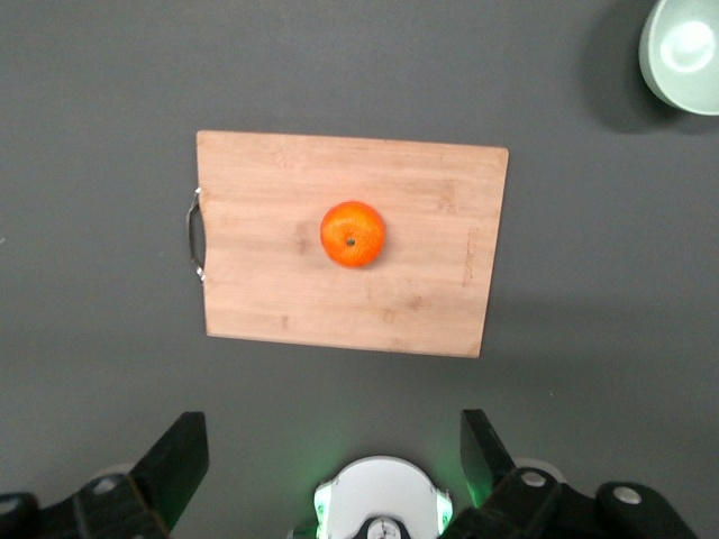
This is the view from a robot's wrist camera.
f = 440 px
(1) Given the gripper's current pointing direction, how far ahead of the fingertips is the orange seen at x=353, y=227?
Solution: 27.2 cm
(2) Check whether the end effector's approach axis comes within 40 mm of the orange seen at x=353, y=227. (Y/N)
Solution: N
